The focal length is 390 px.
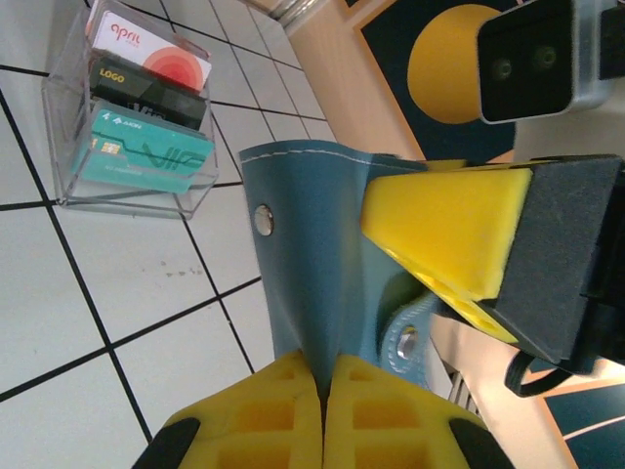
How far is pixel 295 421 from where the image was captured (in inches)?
2.50

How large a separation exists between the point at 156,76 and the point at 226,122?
153mm

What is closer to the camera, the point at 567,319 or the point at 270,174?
the point at 270,174

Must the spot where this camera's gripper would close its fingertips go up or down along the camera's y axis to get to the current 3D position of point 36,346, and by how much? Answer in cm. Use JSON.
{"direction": "down", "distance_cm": 2.6}

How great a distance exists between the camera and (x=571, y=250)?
0.339 feet

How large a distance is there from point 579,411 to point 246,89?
27.92 inches

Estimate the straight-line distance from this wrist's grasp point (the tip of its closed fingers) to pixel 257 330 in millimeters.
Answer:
260

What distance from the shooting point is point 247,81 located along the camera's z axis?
50.9 centimetres

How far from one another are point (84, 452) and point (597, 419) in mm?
721

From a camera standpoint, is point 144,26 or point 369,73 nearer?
point 144,26

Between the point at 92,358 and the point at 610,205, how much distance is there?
0.862 ft

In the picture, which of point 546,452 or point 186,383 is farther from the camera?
point 546,452

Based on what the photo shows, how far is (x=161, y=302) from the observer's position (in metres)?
0.280

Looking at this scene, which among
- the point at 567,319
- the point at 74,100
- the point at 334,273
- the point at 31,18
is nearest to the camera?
the point at 334,273

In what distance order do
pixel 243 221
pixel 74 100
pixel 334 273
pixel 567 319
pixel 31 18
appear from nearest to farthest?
pixel 334 273
pixel 567 319
pixel 74 100
pixel 31 18
pixel 243 221

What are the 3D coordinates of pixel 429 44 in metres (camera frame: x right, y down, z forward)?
(0.195, -0.317, 0.632)

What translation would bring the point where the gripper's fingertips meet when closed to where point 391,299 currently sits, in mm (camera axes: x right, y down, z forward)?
(24, -14, 31)

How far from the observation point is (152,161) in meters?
0.286

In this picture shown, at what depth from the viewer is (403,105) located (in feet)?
2.184

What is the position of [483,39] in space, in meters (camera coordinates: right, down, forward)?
(0.073, -0.084, 0.162)

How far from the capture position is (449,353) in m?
0.698

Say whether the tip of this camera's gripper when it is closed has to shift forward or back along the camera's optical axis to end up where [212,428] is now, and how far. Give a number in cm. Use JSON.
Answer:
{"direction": "back", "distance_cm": 3.3}

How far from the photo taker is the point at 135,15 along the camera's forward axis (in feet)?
0.860

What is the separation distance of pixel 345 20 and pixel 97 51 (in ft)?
1.797

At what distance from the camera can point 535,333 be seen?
0.104 meters

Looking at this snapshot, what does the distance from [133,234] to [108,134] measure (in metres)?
0.073

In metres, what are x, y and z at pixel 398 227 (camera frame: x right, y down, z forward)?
(0.023, -0.002, 0.101)
